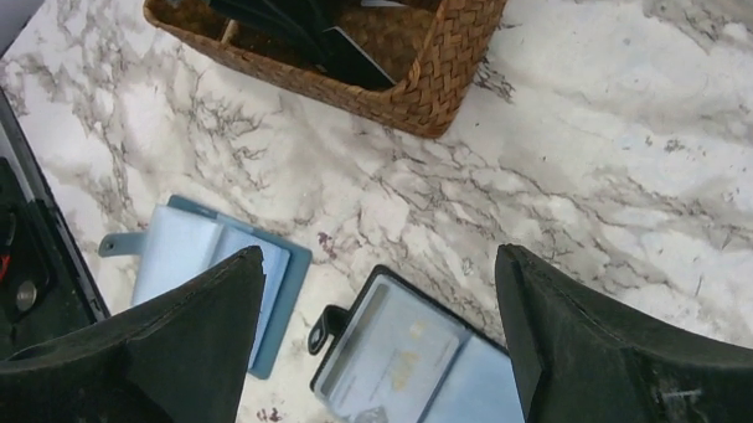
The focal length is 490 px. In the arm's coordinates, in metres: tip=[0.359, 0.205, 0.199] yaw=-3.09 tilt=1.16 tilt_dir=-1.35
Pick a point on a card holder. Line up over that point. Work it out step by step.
Card holder: at (409, 375)
Going straight down, the gripper lands at: (499, 290)
Offset right in the picture ≈ -0.058 m
Offset up in the picture ≈ -0.051 m
Picture right, in the arm's axes = (cos(yaw), sin(yaw)) = (cos(-3.09), sin(-3.09)) = (-0.999, -0.052)
Picture up, in the arm's axes = (-sin(yaw), cos(yaw)) = (0.052, -0.999)
Move = offset right × picture right + offset up × picture up = -0.058 × (-0.999, -0.052) + (-0.051) × (0.052, -0.999) = (0.055, 0.054) m
New position = tip + move = (0.359, 0.205) + (0.055, 0.054) = (0.414, 0.259) m
Length of the move = √(0.055² + 0.054²) = 0.077 m
Lined up already (within 0.02 m)? 0.077 ≥ 0.02, so no
